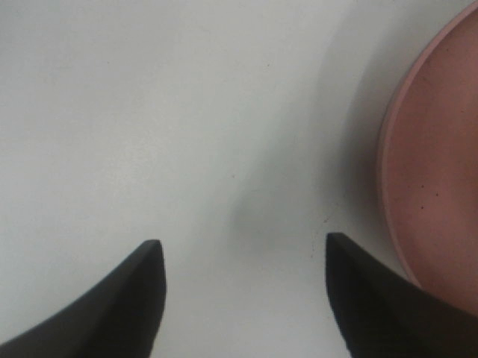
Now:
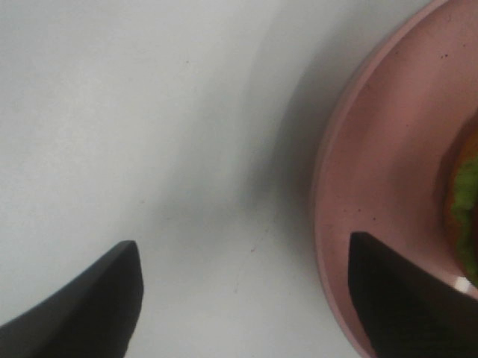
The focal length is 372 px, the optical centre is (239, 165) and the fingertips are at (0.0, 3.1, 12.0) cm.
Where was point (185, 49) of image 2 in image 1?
[266, 52]
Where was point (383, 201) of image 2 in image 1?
[444, 179]
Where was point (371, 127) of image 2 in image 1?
[428, 113]
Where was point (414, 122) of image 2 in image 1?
[468, 109]
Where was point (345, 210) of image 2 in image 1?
[409, 187]
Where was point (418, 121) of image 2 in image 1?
[472, 108]
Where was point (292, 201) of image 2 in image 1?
[359, 179]
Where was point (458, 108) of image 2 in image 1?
out of view
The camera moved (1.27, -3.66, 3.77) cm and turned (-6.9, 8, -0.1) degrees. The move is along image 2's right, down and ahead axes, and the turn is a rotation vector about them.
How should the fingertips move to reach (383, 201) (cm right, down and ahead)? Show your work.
Match in image 1: (444, 179)
Lens distortion: small
Corrected for the turn = (444, 179) rotated by (6.9, -8, 0.1) degrees = (381, 135)
Shift in y = 135 - 201 = -66 px
Pixels from centre = 135 - 165 = -30 px
Depth = (focal length * move down - pixels from centre * move ahead) / shift = (372 * (-3.66) - (-30) * 3.77) / (-66) = (-1361.52 - (-113.1)) / (-66) = -1248.42 / (-66) = 18.9 cm
Right of the camera = (x - centre x) * depth / focal length = (383 - 239) * 18.9 / 372 = 7.3 cm
Down from the camera = (y - centre y) * depth / focal length = (201 - 165) * 18.9 / 372 = 1.8 cm
Offset = (right, down, depth) - fingertips = (7.3, 1.8, 18.9) - (0.0, 3.1, 12.0) = (7.3, -1.3, 6.9) cm
Is that point where the fingertips would close? no
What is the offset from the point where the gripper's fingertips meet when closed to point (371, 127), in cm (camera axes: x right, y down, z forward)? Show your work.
Match in image 1: (428, 113)
Lens distortion: small
Corrected for the turn = (428, 113) rotated by (6.9, -8, 0.1) degrees = (370, 71)
Shift in y = 71 - 127 = -56 px
Pixels from centre = 71 - 165 = -94 px
Depth = (focal length * move down - pixels from centre * move ahead) / shift = (372 * (-3.66) - (-94) * 3.77) / (-56) = (-1361.52 - (-354.38)) / (-56) = -1007.14 / (-56) = 18.0 cm
Right of the camera = (x - centre x) * depth / focal length = (371 - 239) * 18.0 / 372 = 6.4 cm
Down from the camera = (y - centre y) * depth / focal length = (127 - 165) * 18.0 / 372 = -1.8 cm
Offset = (right, down, depth) - fingertips = (6.4, -1.8, 18.0) - (0.0, 3.1, 12.0) = (6.4, -4.9, 6.0) cm
Is that point where the fingertips would close? no
